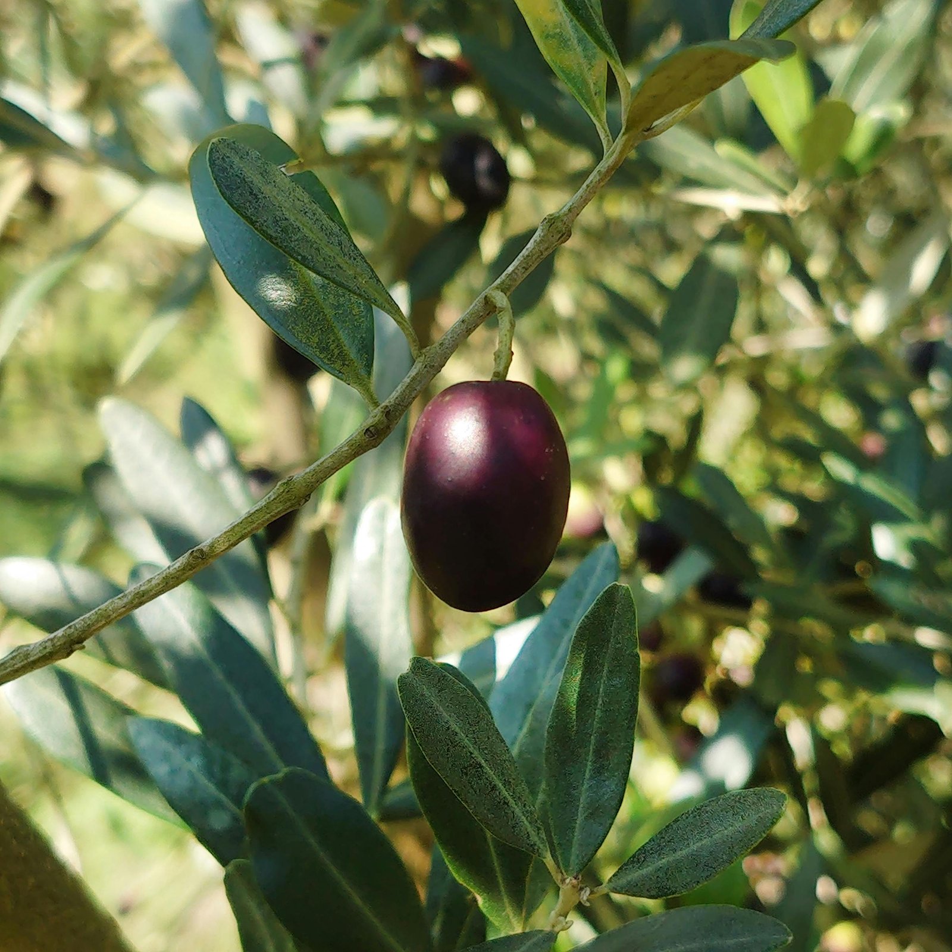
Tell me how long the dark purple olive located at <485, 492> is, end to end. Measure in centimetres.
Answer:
2.1 cm
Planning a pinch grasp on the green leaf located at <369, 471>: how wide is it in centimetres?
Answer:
1.2 cm
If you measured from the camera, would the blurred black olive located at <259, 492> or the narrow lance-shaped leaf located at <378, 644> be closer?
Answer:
The narrow lance-shaped leaf
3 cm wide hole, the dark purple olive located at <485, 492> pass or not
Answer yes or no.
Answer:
Yes
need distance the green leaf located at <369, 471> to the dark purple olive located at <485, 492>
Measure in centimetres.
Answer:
7.4 cm
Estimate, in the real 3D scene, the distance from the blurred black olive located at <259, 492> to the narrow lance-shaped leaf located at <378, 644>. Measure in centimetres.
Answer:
9.7 cm
